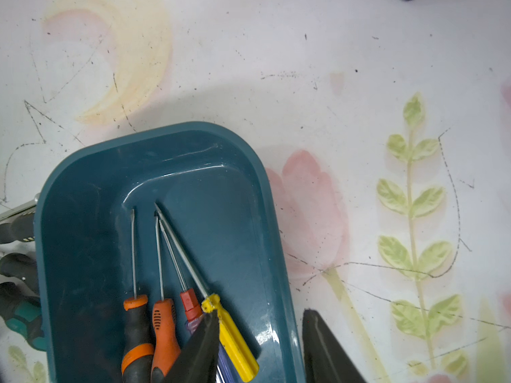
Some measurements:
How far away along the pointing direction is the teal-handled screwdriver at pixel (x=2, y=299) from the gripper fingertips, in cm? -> Looks like 8.2 centimetres.
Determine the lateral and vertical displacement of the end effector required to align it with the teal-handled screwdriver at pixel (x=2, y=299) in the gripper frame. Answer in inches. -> Move the gripper 9.4 inches to the left and 3.4 inches down.
